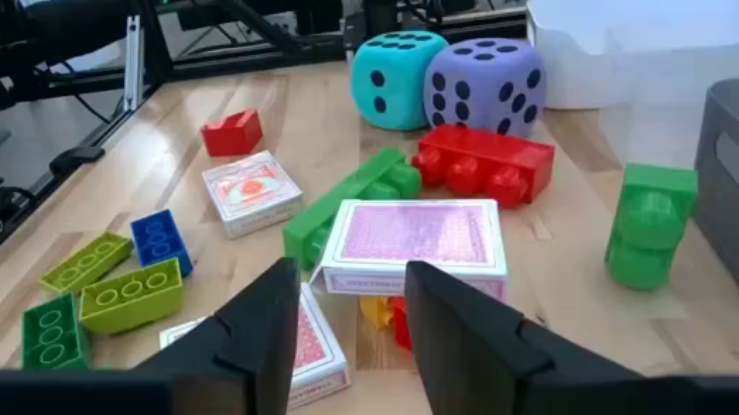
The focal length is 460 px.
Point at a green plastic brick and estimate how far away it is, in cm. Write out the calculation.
Position in the image: (659, 191)
Opposite edges: (636, 289), (664, 168)
Span in pixels = √((664 - 636)² + (289 - 168)²) = 124 px
Actual span ≈ 6.8 cm
Distance = focal length × actual span / span in pixels = 460 × 6.8 / 124 = 25.2 cm
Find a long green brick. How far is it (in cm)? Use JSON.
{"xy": [98, 259], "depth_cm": 34.3}
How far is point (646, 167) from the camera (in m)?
0.247
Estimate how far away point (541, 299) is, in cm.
26.2
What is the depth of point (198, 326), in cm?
7.1
